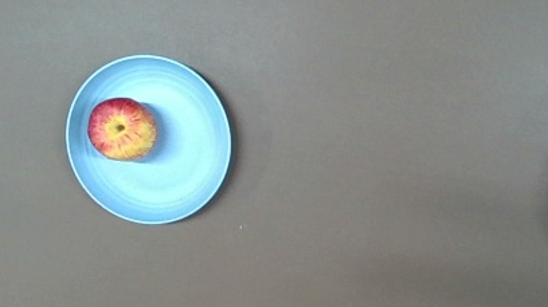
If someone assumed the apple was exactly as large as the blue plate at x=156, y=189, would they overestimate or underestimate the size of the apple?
Overestimate.
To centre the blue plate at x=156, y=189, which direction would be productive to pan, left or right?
Left.
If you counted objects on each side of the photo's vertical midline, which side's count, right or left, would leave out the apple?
Right.
